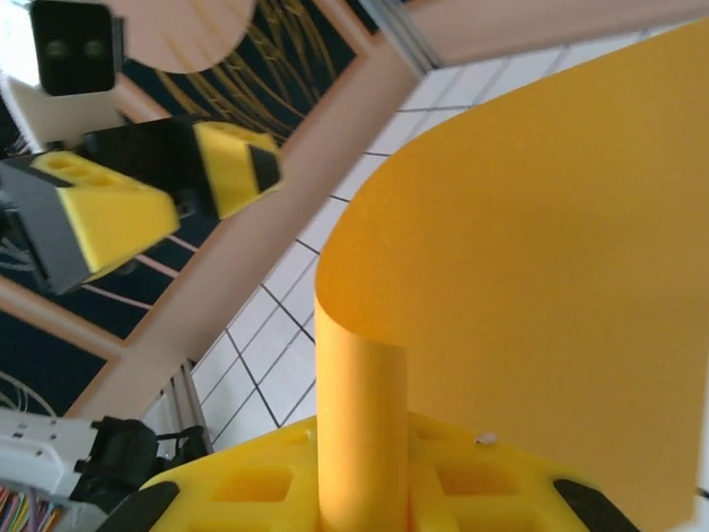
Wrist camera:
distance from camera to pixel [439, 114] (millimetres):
703
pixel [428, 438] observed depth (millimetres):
78
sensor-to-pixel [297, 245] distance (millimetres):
780
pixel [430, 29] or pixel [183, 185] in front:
pixel [183, 185]
